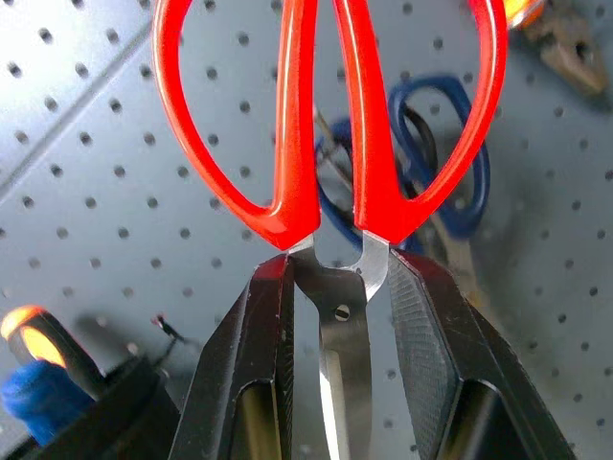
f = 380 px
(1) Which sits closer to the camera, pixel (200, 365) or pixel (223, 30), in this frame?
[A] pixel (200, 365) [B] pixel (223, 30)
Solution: [A]
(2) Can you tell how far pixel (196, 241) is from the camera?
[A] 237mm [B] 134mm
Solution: [A]
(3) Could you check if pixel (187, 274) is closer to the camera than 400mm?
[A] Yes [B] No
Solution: [A]
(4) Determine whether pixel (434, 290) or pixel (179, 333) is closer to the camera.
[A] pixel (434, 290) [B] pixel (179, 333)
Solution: [A]
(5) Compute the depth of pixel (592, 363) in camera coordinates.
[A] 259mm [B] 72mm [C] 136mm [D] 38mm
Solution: [A]
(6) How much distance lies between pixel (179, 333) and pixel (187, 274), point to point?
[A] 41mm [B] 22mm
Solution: [A]
